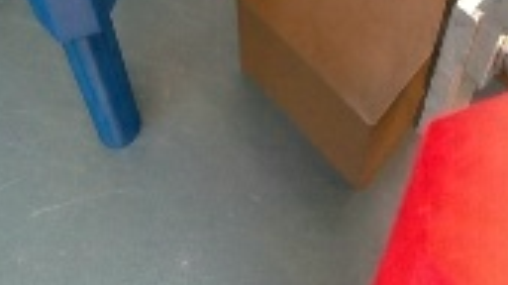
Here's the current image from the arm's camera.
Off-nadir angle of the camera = 33 degrees
